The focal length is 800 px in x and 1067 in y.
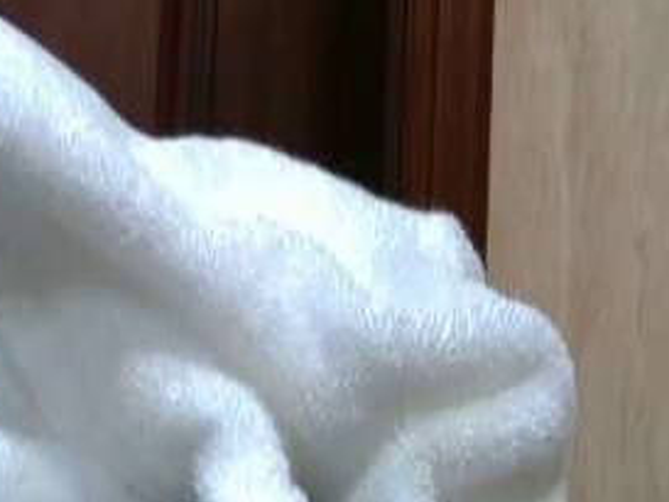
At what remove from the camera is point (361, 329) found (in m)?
0.203

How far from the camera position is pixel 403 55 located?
0.638m

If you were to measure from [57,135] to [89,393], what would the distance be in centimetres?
5.0

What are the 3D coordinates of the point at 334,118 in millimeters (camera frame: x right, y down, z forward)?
(-2, -85, 698)

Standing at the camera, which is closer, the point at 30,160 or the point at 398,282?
the point at 30,160

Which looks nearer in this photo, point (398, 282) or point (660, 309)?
point (398, 282)

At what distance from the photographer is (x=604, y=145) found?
0.668 meters

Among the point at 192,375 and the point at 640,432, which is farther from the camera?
the point at 640,432

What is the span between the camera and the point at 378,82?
2.186 feet

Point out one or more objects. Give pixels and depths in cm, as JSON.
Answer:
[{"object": "towel", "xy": [199, 319], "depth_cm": 19.4}]

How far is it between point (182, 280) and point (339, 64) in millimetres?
525

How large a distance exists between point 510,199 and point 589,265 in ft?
0.247

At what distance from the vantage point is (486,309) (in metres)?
0.221

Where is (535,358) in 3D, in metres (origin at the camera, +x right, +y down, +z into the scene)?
(0.053, 0.022, 0.226)

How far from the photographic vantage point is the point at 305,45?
0.692 m

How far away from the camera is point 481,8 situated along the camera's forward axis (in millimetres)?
620

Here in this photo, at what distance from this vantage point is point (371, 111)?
0.672 metres

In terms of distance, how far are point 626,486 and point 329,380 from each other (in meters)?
0.524
